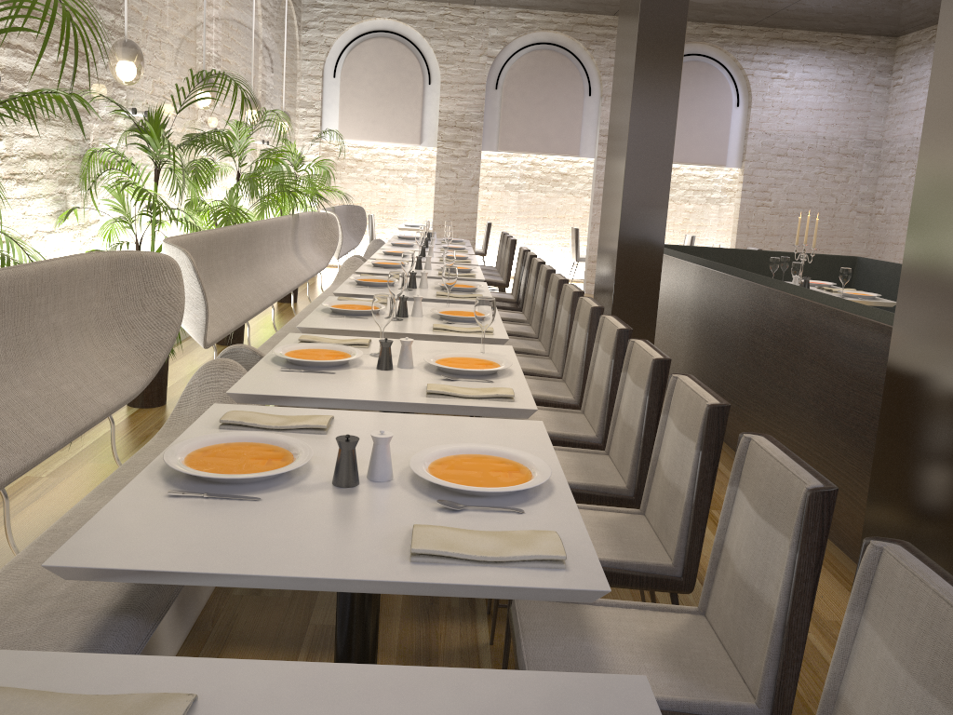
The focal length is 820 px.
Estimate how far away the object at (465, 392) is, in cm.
262.6
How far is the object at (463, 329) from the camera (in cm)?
377.3
